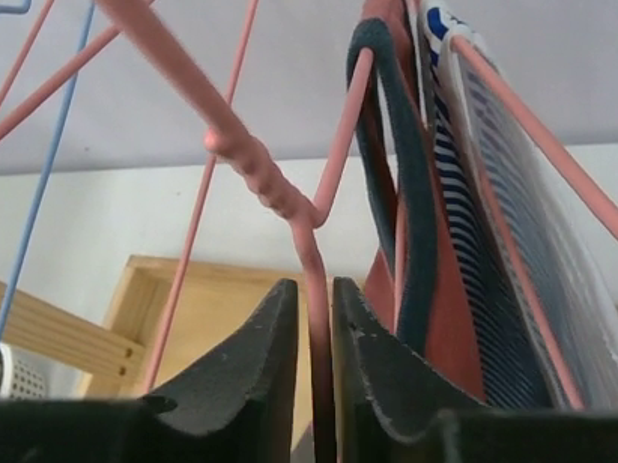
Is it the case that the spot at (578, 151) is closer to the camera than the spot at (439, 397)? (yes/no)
No
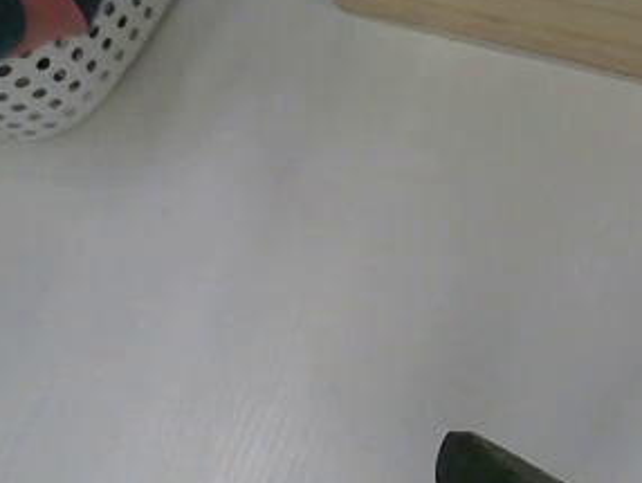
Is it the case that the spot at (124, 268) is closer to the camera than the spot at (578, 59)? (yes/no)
No
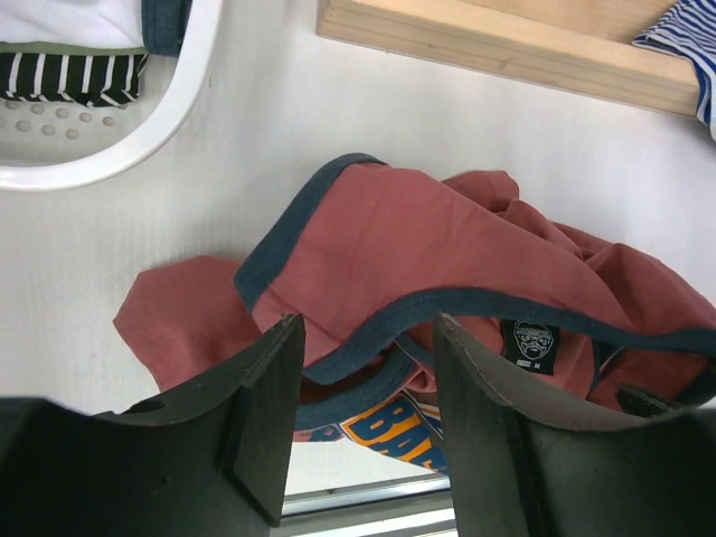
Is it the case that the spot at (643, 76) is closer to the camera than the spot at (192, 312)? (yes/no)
No
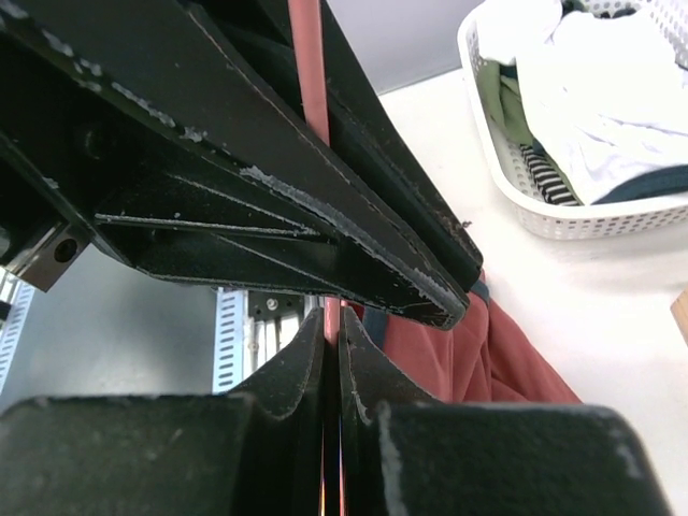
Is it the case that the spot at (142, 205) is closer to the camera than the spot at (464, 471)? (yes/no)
No
